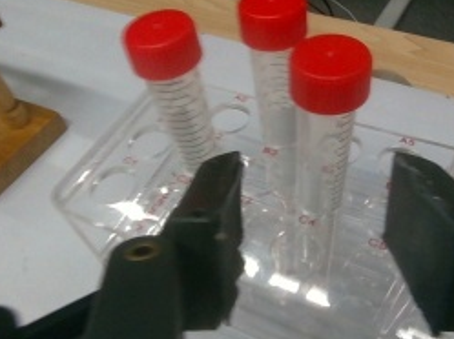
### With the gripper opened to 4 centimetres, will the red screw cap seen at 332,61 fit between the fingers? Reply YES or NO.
YES

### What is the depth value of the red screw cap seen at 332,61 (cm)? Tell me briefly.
Around 9.3 centimetres.

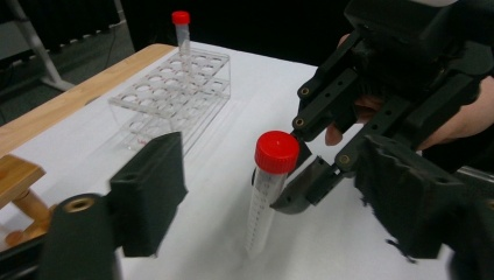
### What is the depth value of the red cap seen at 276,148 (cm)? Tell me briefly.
Around 12.1 centimetres.

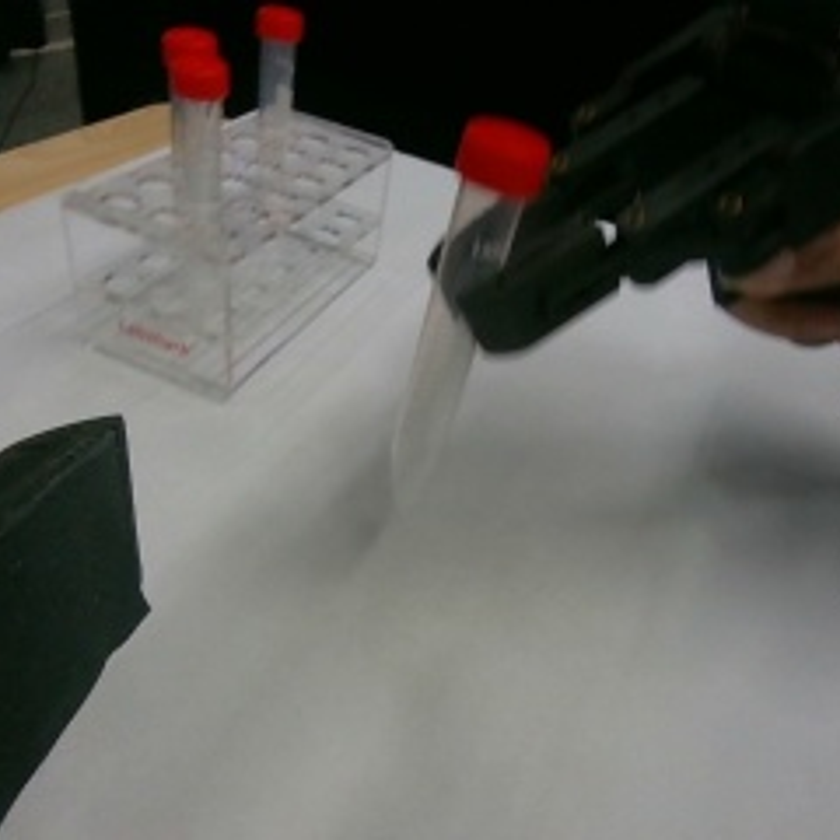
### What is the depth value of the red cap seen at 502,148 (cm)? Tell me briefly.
Around 17.2 centimetres.

